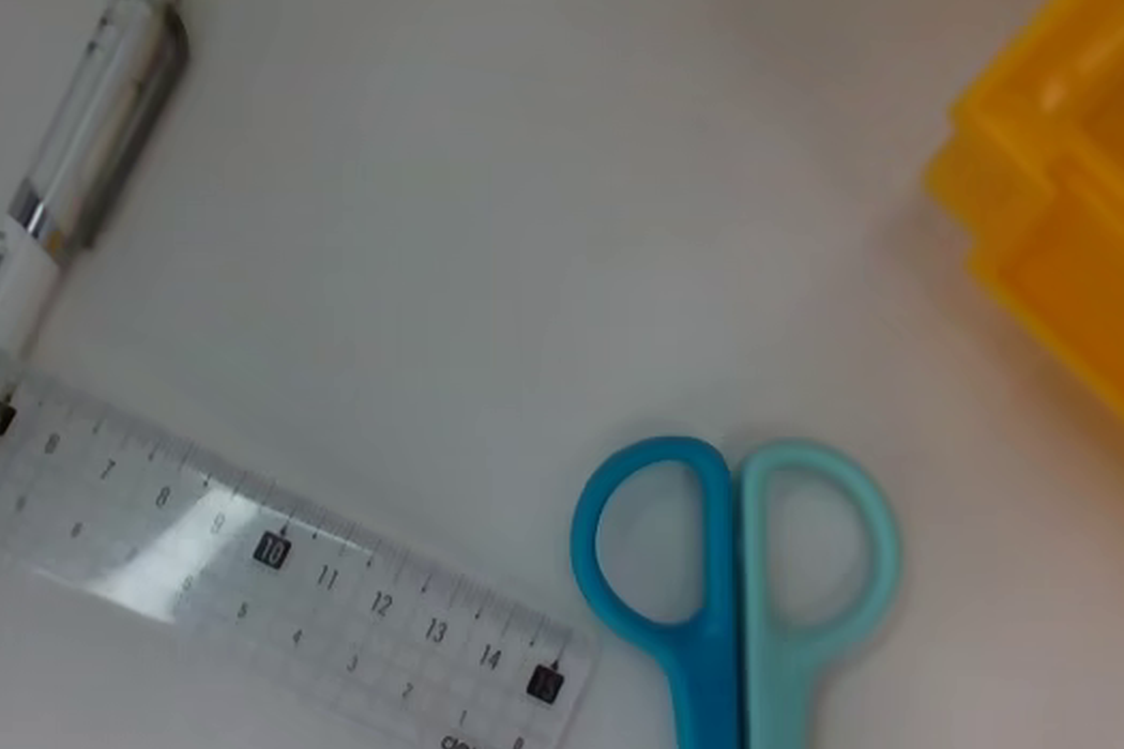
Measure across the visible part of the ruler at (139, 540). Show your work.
Real size ≈ 2.8 cm
Edge pixels: (110, 603), (187, 443)
Apparent size = √((187 − 110)² + (603 − 443)²) = 178 px
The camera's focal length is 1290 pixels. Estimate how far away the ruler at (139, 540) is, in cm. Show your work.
Distance from the camera = focal length × real size ÷ apparent size = 1290 × 2.8 ÷ 178 = 20.3 cm
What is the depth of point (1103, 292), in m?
0.171
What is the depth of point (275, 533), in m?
0.211
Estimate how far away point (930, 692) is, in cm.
20.6
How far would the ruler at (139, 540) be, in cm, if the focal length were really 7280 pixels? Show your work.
Distance from the camera = focal length × real size ÷ apparent size = 7280 × 2.8 ÷ 178 = 114.5 cm
